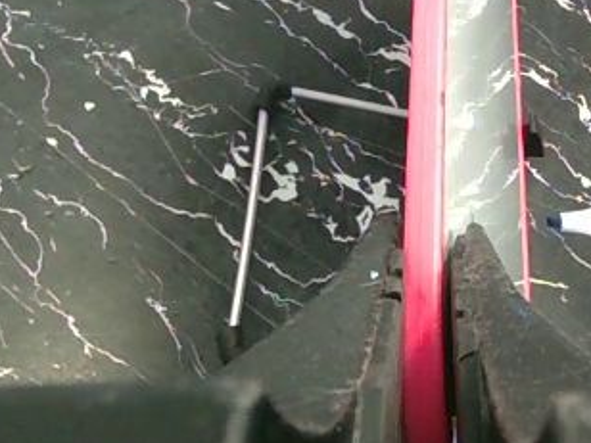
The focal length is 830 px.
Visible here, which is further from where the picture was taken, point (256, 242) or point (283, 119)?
point (283, 119)

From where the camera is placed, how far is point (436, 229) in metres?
0.125

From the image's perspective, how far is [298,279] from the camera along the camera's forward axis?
1.363 feet

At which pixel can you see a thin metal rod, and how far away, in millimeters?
(250, 219), 419 millimeters

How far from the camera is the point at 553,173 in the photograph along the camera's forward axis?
0.497 m

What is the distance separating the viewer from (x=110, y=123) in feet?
1.382

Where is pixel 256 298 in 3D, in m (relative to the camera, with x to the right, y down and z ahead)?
(-0.016, 0.035, 0.404)

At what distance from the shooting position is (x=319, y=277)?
16.51 inches

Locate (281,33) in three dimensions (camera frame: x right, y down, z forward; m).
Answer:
(-0.007, -0.109, 0.479)

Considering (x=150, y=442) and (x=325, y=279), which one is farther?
(x=325, y=279)

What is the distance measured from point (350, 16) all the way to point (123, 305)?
22.6cm

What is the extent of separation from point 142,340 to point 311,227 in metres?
0.100

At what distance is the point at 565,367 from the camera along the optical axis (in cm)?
7.9

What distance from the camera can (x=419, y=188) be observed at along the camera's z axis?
0.417ft

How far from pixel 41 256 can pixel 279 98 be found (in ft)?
0.486

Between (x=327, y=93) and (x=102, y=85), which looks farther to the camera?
(x=327, y=93)

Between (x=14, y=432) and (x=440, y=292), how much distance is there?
9.0cm

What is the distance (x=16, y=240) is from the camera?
0.383m
